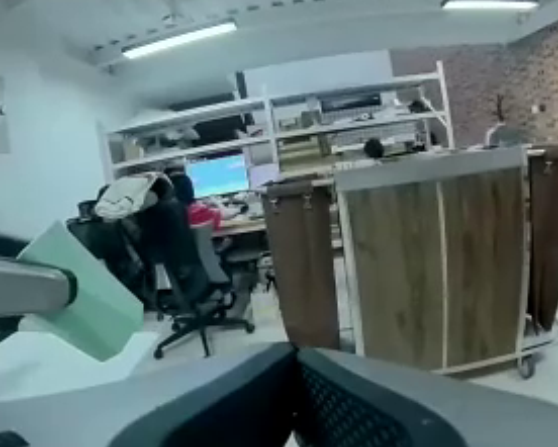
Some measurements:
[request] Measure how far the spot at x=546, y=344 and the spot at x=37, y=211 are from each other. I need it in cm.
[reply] 336.7 cm.
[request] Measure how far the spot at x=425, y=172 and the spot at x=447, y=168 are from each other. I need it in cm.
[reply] 8.6 cm.
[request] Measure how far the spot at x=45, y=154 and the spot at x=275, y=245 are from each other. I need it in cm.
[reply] 231.4 cm.
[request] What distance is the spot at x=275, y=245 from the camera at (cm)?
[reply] 120.1 cm.
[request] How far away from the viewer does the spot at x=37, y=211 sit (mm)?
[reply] 2083 mm.
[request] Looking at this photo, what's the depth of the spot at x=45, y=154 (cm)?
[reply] 221.3 cm.
